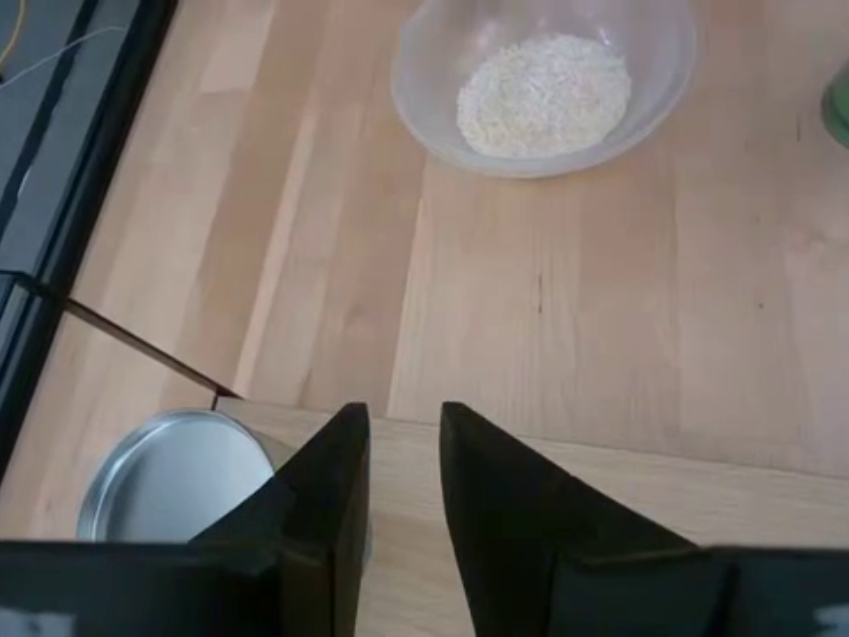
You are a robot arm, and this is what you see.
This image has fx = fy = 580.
fingertip-to-bowl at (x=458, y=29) distance	32 cm.
